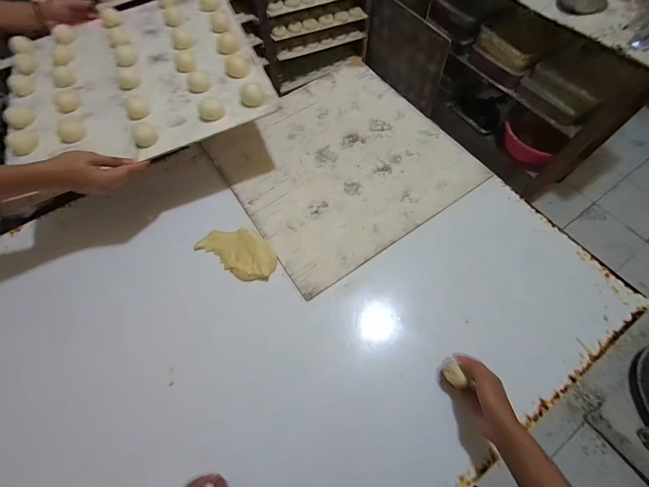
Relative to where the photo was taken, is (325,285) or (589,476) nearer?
(325,285)

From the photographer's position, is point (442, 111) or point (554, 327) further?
point (442, 111)

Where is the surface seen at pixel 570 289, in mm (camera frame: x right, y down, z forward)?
(524, 98, 622)

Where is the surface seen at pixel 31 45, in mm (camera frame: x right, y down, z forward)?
(-758, -512, 754)

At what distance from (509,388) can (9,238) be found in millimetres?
1184

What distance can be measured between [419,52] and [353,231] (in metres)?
1.31

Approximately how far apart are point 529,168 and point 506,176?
0.14 m

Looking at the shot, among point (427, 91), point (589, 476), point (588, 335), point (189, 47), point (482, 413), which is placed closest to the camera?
point (482, 413)

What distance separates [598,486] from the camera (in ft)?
3.60

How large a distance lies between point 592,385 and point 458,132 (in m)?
1.36

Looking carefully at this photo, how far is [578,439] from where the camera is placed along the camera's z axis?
45.49 inches

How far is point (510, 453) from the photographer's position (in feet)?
1.35

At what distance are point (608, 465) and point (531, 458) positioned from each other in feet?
3.97

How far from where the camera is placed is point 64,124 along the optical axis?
608mm

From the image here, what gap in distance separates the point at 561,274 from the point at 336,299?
50.4 cm

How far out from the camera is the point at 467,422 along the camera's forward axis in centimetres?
52.2

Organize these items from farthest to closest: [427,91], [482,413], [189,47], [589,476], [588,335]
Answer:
[427,91] > [589,476] > [189,47] > [588,335] > [482,413]

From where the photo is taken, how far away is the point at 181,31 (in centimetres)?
69.7

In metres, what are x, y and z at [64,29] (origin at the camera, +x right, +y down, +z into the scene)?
(-0.690, -0.568, 0.775)

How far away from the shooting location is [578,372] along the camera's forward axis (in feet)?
1.81

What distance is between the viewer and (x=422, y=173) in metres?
0.75

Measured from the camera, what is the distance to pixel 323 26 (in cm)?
149.1

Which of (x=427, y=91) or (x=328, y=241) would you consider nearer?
(x=328, y=241)
